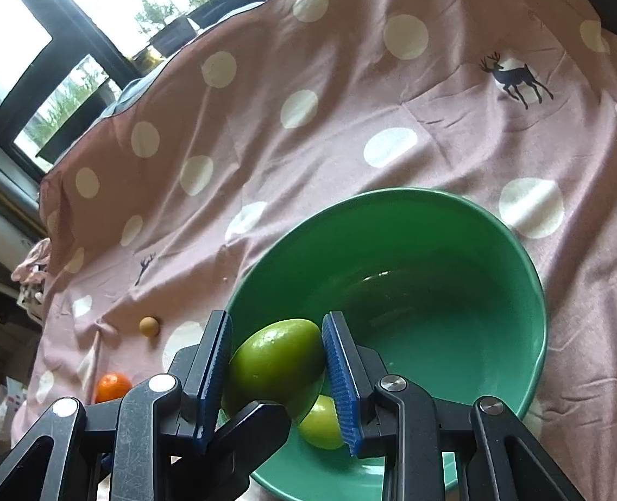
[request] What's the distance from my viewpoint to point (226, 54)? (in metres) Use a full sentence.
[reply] Point (226, 54) has a depth from the camera of 0.502m.
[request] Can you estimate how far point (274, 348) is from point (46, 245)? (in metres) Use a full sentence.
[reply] Measured point to point, point (46, 245) and point (274, 348) are 0.955m apart.
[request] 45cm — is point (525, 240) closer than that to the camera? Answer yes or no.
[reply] yes
